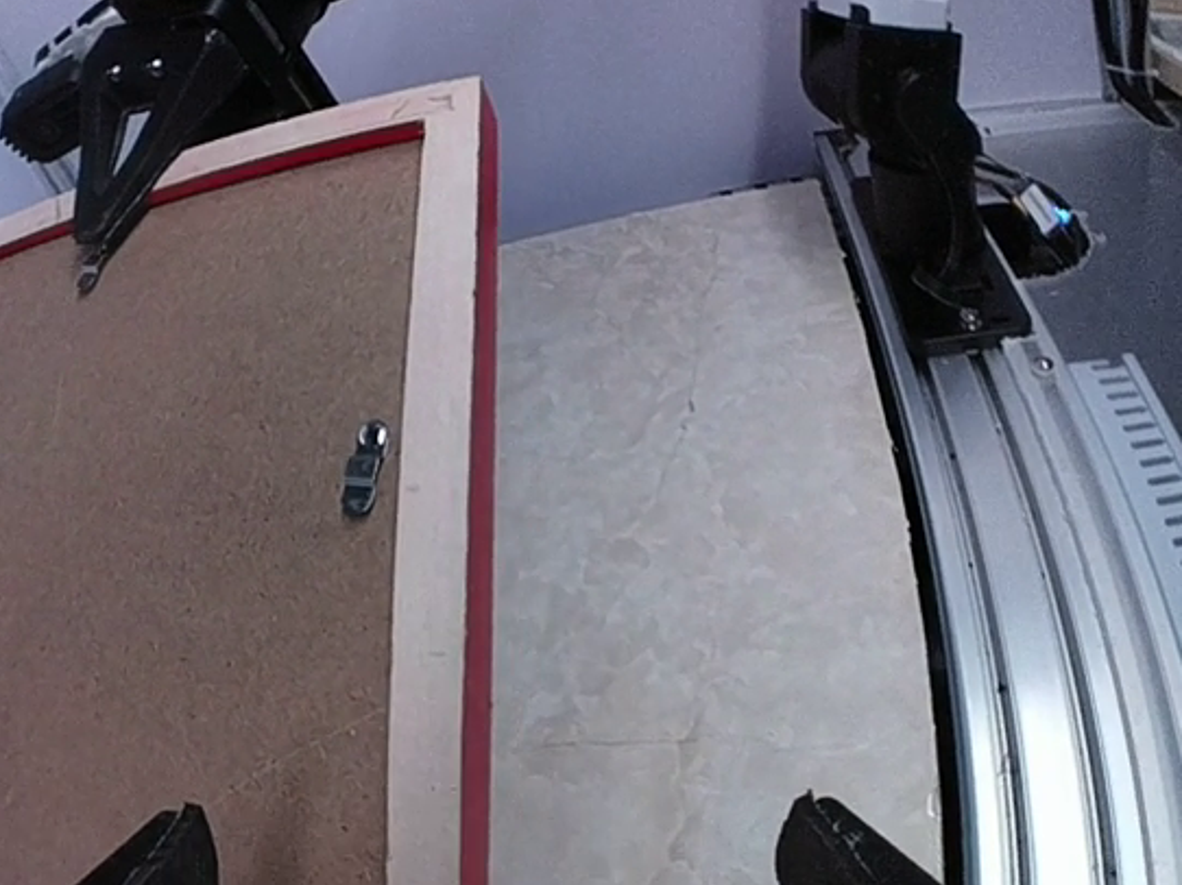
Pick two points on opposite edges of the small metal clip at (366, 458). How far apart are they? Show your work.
True size: about 2.3 cm
Edge pixels: (351, 518), (377, 421)
Size in pixels = sqrt((377 - 351)^2 + (518 - 421)^2) = 100 px
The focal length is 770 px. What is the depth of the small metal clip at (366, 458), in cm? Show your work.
Depth = focal length * true size / size in pixels = 770 * 2.3 / 100 = 17.7 cm
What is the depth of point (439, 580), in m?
0.153
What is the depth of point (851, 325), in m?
0.378
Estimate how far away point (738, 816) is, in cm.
22.9
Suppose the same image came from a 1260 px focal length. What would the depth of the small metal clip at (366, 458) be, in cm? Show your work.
Depth = focal length * true size / size in pixels = 1260 * 2.3 / 100 = 29.0 cm
